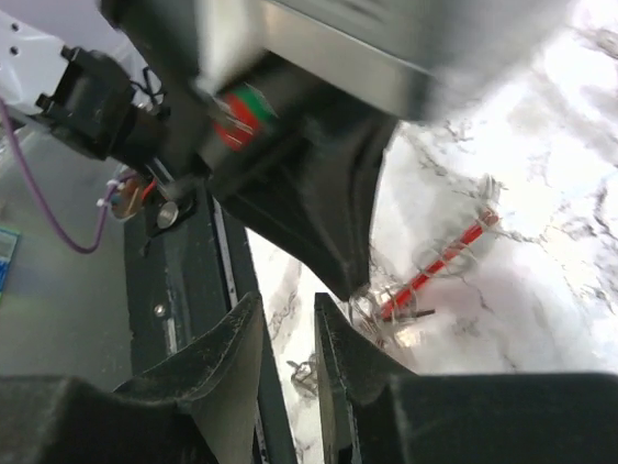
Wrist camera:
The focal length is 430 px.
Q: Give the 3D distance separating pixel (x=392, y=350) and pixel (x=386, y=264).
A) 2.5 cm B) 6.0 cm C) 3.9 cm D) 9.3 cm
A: B
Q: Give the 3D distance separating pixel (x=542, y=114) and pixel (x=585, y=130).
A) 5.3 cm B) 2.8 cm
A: B
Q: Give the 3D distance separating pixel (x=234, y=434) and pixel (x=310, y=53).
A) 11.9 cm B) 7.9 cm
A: B
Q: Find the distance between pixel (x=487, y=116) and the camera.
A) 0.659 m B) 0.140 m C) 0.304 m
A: C
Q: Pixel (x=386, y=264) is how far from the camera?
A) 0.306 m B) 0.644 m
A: A
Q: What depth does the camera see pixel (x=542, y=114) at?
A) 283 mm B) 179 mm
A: A
